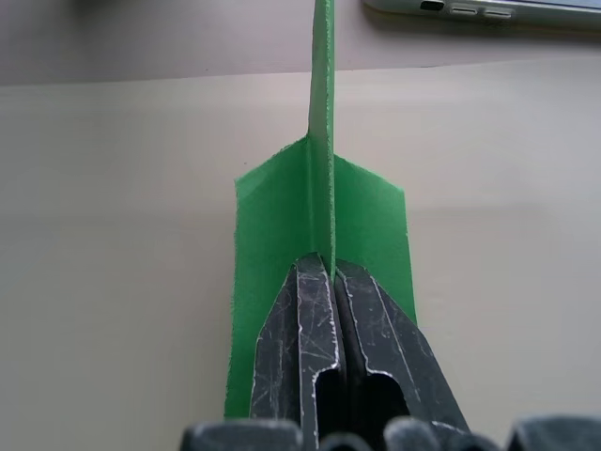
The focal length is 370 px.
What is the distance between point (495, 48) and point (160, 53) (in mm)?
191

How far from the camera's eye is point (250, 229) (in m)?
0.124

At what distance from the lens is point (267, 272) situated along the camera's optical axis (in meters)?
0.119

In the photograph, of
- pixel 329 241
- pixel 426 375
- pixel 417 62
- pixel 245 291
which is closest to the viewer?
pixel 426 375

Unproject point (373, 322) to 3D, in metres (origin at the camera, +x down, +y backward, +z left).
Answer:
(0.018, -0.067, -0.013)

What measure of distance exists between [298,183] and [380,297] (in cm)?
5.8

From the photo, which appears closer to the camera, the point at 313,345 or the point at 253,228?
the point at 313,345

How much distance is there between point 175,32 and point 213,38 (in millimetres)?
23

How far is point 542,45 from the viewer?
207mm

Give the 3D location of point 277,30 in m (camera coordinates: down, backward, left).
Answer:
(-0.112, -0.212, 0.013)

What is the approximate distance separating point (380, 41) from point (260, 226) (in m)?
0.148

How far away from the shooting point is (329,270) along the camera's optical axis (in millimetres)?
81

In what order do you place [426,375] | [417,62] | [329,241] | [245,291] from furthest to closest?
1. [417,62]
2. [245,291]
3. [329,241]
4. [426,375]

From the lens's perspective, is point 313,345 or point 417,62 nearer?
point 313,345

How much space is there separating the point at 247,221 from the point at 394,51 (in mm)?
145

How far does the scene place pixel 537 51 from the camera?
8.10 inches

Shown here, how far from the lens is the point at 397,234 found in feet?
0.413

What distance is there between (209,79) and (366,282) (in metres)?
0.166

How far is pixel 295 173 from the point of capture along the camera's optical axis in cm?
12.5

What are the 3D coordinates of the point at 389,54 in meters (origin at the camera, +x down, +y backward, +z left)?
(-0.094, -0.205, -0.050)

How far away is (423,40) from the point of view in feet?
0.683

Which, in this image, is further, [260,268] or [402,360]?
[260,268]

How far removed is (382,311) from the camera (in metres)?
0.070
